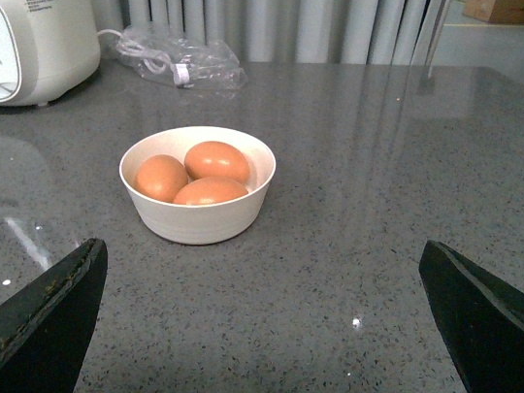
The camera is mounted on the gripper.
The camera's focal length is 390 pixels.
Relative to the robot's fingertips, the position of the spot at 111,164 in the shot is higher.
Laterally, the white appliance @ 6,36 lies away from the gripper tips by 25.1 cm left.
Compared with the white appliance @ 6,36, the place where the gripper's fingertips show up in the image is lower.
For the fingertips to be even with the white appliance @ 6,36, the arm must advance 35.9 cm.
